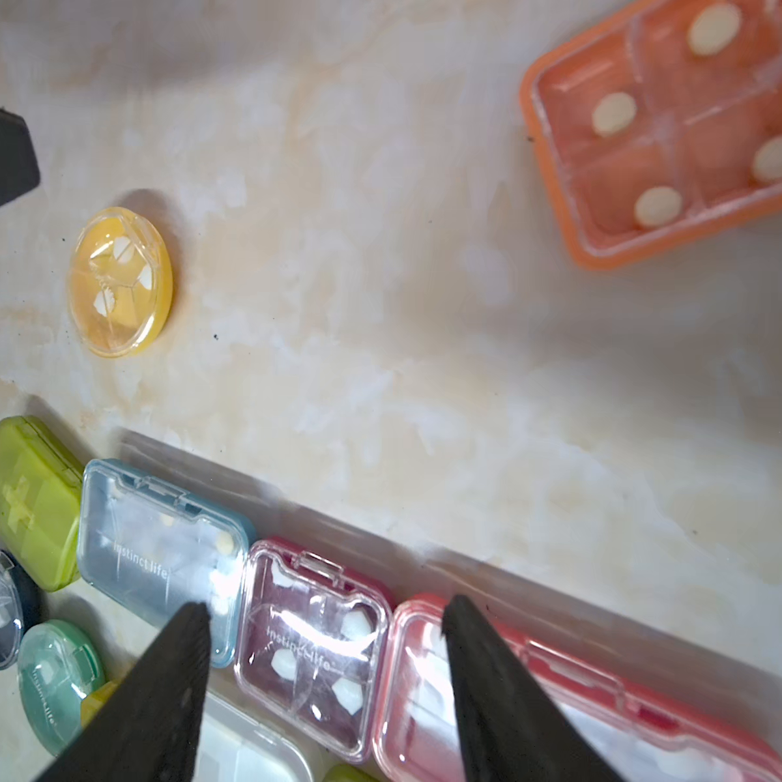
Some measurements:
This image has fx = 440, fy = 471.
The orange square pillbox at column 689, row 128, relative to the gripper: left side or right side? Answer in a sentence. Aligning the TCP with the orange square pillbox at column 689, row 128 requires a shift to the right.
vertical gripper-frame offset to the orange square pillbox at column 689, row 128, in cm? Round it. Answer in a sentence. In the gripper's frame, the orange square pillbox at column 689, row 128 sits relative to its pointing line, up or down, at 9 centimetres up.
